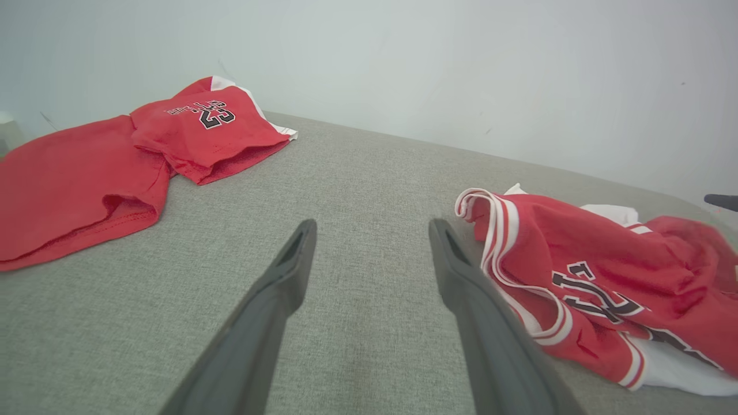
distance from camera to point 99,230? (in millimetres) Leave out the unit.
205
Give me the direct distance from point 502,96 to point 563,301. (in millimetres) Leave out the unit.
529
What's the camera's distance to point 236,45? (in millimetres) Leave out the unit.
559
Point 117,27 and point 421,275: which of them is farther from the lens?
point 117,27
Compute the depth of point 502,96 in camera coordinates. (in millimetres) Leave out the unit.
594
How much distance separates the camera from point 563,301? (in millimetres) Leave out the unit.
201
